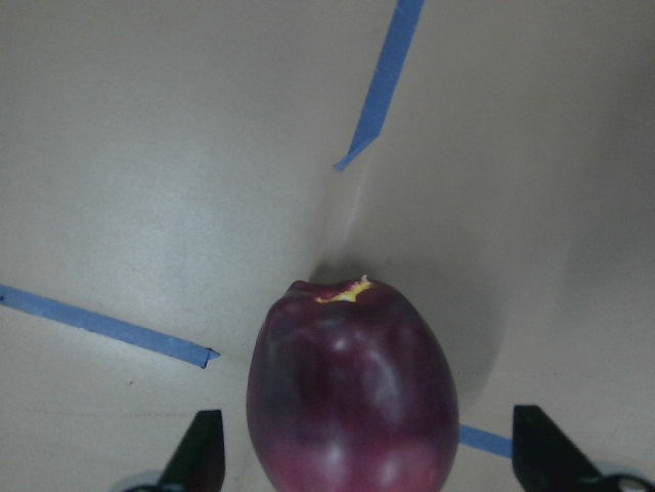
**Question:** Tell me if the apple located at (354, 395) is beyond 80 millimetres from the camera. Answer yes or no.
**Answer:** yes

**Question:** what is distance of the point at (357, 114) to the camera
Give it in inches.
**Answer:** 7.5 inches

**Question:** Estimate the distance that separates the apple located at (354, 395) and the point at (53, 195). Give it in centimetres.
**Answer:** 15.5 centimetres

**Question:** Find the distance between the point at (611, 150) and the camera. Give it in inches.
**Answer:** 7.4 inches

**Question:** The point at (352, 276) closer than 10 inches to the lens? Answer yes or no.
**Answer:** yes

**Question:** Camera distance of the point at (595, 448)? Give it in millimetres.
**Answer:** 219 millimetres

